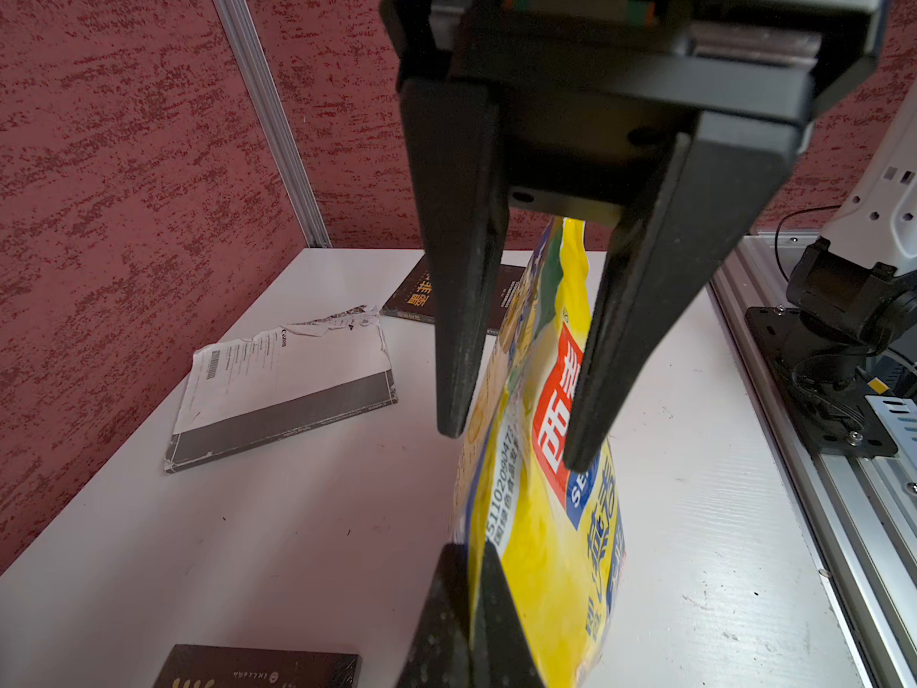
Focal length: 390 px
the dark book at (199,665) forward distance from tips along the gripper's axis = 0.090 m.
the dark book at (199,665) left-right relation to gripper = Left.
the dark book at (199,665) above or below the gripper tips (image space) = Below.
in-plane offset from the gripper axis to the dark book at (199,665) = Left: 0.197 m / down: 0.238 m.
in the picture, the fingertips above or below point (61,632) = Above.
